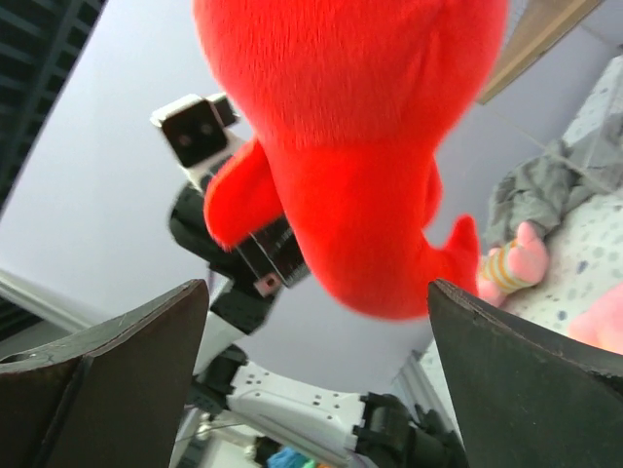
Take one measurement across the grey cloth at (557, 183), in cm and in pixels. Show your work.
True span ~ 10.3 cm
Opposite edges: (539, 157), (574, 208)
Span in the image = sqrt((574 - 539)**2 + (208 - 157)**2) = 62 px
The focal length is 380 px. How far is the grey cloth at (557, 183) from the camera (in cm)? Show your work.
Depth = focal length * true span / span in the image = 380 * 10.3 / 62 = 63.1 cm
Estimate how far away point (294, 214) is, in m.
0.152
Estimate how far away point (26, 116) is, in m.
2.284
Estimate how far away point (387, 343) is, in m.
0.843
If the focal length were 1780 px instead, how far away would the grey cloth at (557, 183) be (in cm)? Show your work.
Depth = focal length * true span / span in the image = 1780 * 10.3 / 62 = 295.7 cm
